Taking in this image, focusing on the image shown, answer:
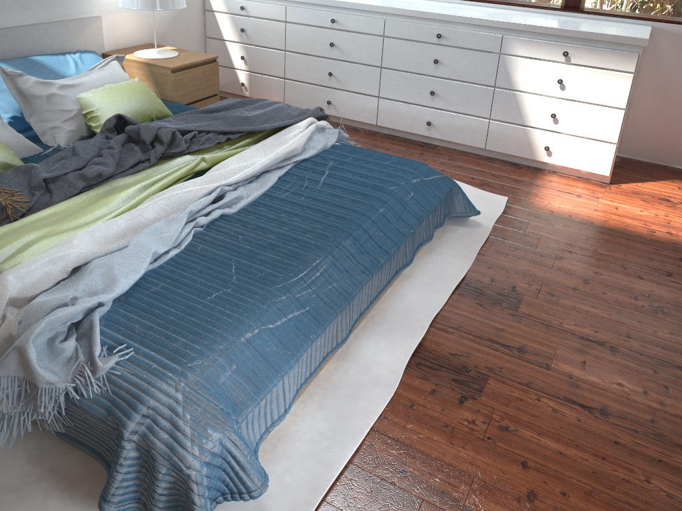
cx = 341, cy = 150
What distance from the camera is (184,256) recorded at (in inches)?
77.1

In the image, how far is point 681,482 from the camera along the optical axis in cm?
159

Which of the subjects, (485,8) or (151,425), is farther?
(485,8)

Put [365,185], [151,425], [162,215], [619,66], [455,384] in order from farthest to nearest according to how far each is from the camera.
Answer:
[619,66], [365,185], [162,215], [455,384], [151,425]

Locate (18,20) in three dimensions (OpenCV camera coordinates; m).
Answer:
(-1.79, -0.72, 3.23)

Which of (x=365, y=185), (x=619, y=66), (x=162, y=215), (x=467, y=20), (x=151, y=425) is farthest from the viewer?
(x=467, y=20)

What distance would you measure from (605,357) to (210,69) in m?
2.78

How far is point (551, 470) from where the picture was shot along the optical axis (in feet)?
5.27

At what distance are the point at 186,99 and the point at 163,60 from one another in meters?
0.28

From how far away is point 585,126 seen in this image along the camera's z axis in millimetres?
3430

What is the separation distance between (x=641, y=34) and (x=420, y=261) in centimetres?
192

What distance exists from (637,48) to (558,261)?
137 centimetres

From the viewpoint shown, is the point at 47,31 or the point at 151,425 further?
the point at 47,31

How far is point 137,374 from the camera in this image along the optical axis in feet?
4.82

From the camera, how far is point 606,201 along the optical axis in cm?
326

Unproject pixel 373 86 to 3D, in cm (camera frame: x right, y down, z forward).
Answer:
(22, -44, 402)

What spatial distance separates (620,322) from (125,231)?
188cm

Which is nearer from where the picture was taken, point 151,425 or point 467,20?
point 151,425

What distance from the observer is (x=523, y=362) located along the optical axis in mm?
2001

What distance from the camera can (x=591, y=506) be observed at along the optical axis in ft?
4.96

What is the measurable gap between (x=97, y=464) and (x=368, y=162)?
1.69 metres

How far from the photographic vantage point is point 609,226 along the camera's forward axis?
117 inches

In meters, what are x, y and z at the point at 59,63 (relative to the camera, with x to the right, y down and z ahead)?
(-1.59, -0.49, 3.28)
